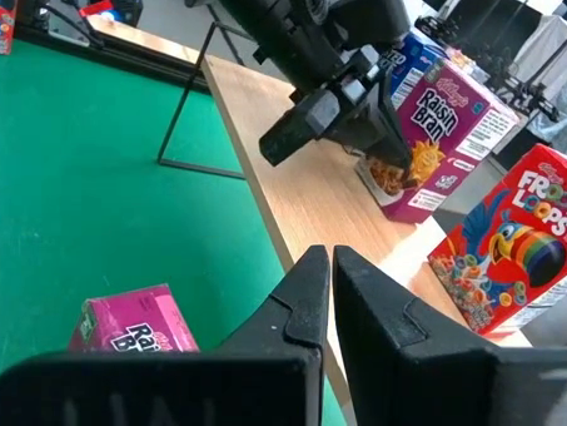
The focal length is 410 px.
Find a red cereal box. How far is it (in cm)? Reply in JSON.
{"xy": [556, 224], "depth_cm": 24.8}
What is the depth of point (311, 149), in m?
0.371
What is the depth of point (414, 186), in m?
0.327
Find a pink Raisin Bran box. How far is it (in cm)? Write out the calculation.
Location: (456, 119)
Endpoints: (376, 201), (482, 86)
Apparent size = sqrt((482 - 376)**2 + (201 - 86)**2) = 156 px
Real size ~ 12.3 cm
Depth = focal length * real size / apparent size = 410 * 12.3 / 156 = 32.3 cm
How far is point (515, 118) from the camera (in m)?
0.304
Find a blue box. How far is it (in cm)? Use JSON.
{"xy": [411, 58], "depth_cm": 35.7}
